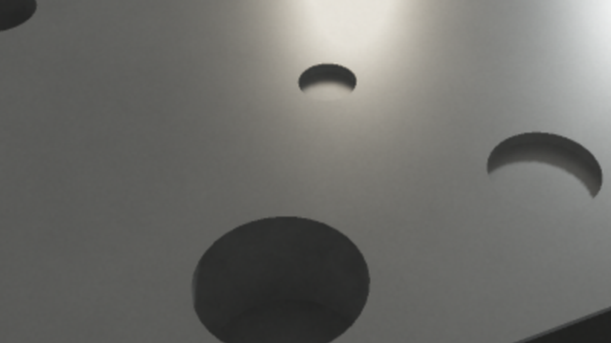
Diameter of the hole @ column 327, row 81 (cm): 1.5
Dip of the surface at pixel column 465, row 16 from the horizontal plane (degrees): 0
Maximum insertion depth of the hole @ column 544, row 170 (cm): 0.3
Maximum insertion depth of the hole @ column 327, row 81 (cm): 0.3
